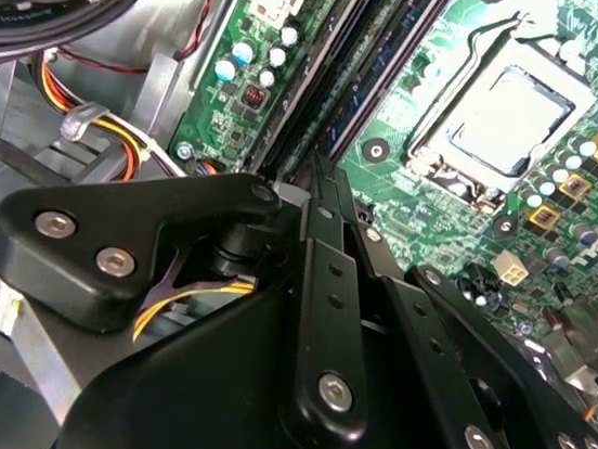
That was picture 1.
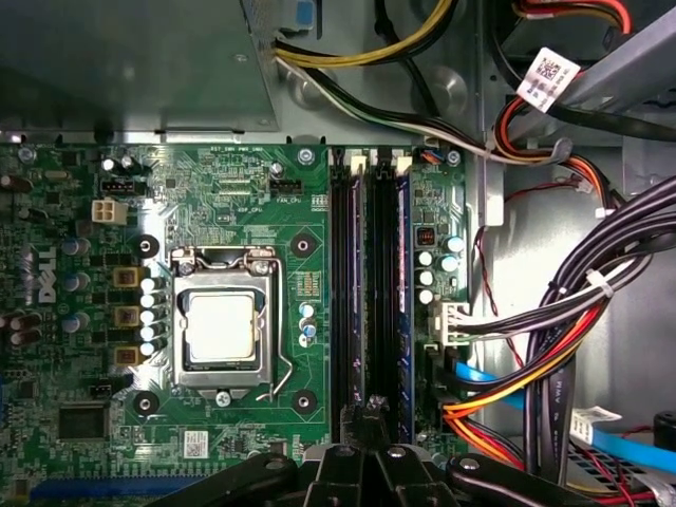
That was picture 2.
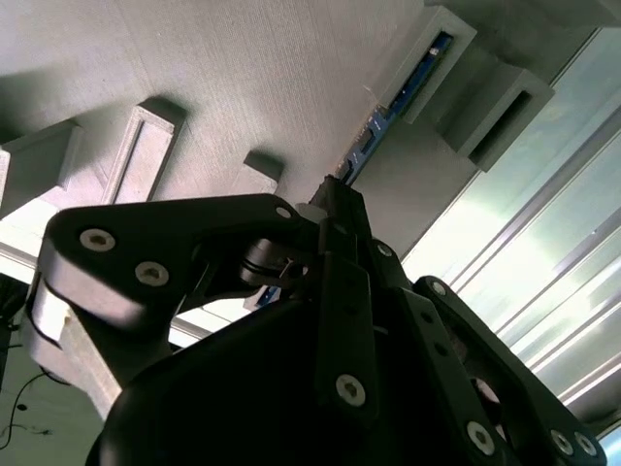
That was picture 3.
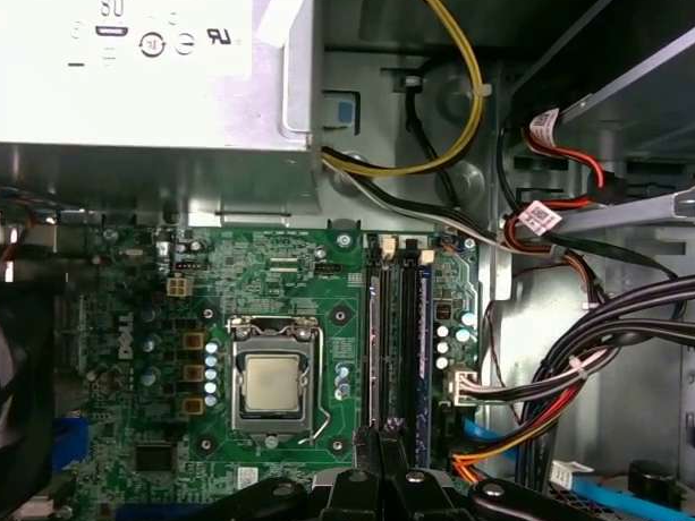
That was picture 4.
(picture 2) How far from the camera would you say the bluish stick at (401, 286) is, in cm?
18.6

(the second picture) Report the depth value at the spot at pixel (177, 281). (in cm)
19.5

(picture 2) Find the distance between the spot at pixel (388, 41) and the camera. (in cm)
21.8

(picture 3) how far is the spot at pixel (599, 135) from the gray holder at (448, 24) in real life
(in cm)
9.6

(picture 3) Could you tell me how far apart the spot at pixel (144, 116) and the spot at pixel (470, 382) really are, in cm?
14.5

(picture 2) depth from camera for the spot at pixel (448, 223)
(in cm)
20.7

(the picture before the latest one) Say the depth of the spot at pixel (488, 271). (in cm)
20.4

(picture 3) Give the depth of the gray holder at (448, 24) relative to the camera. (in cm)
12.2

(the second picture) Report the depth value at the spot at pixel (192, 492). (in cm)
8.6

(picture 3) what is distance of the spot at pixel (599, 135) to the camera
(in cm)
16.6

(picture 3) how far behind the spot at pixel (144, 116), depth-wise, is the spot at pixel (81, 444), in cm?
140.2

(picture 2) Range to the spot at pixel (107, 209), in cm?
19.0

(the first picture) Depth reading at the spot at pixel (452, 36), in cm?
16.3

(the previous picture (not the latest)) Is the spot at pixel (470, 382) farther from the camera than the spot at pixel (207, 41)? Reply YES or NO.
NO.

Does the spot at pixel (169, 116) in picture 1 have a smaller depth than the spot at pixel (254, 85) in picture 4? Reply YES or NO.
NO.

